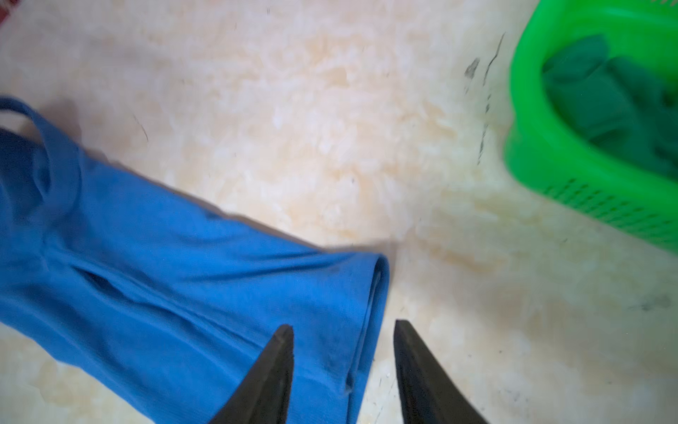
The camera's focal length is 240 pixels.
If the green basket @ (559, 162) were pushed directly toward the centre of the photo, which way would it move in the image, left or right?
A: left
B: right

A

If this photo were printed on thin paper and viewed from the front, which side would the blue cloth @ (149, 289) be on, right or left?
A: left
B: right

A

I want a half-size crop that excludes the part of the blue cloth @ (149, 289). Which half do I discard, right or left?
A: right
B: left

B

